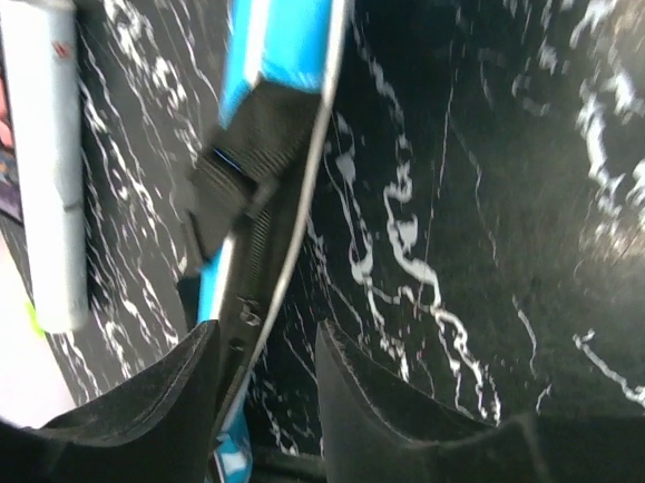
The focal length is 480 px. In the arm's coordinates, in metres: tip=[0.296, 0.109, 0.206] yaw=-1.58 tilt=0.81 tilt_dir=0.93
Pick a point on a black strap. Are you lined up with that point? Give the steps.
Black strap: at (250, 153)
Where the gripper would land if lowered vertically: (483, 199)
Offset right in the picture ≈ -0.004 m
Offset up in the picture ≈ 0.054 m
Picture right, in the arm's axes = (cos(yaw), sin(yaw)) = (cos(-1.58), sin(-1.58)) = (-0.009, -1.000)
Picture up, in the arm's axes = (-sin(yaw), cos(yaw)) = (1.000, -0.009)
Move = offset right × picture right + offset up × picture up = -0.004 × (-0.009, -1.000) + 0.054 × (1.000, -0.009) = (0.054, 0.004) m
Goal = tip + move = (0.296, 0.109) + (0.054, 0.004) = (0.350, 0.113) m
Distance to move = √(0.054² + 0.004²) = 0.054 m
Lined up (within 0.02 m)? 0.054 ≥ 0.02, so no
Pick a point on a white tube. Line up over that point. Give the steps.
White tube: at (37, 17)
Where the gripper would land if lowered vertically: (483, 199)
Offset right in the picture ≈ -0.397 m
Offset up in the picture ≈ 0.109 m
Picture right, in the arm's axes = (cos(yaw), sin(yaw)) = (cos(-1.58), sin(-1.58)) = (-0.009, -1.000)
Picture up, in the arm's axes = (-sin(yaw), cos(yaw)) = (1.000, -0.009)
Move = offset right × picture right + offset up × picture up = -0.397 × (-0.009, -1.000) + 0.109 × (1.000, -0.009) = (0.113, 0.396) m
Goal = tip + move = (0.296, 0.109) + (0.113, 0.396) = (0.409, 0.505) m
Distance to move = √(0.113² + 0.396²) = 0.412 m
Lined up before the move (within 0.02 m)? 0.412 ≥ 0.02, so no
